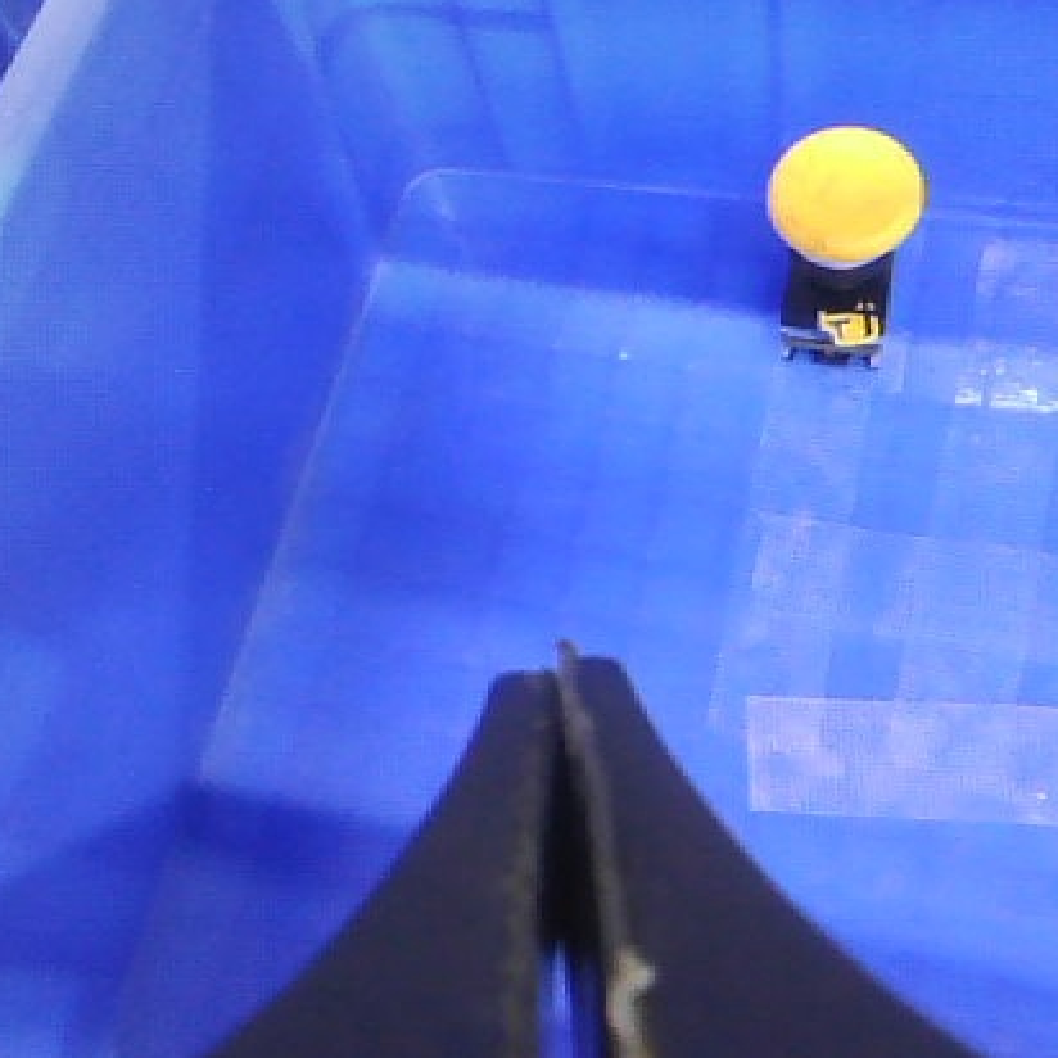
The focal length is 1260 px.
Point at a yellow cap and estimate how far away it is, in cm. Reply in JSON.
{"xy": [848, 188], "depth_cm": 32.1}
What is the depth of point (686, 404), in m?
0.389
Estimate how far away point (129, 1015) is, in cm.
33.9
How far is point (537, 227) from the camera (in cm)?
42.3
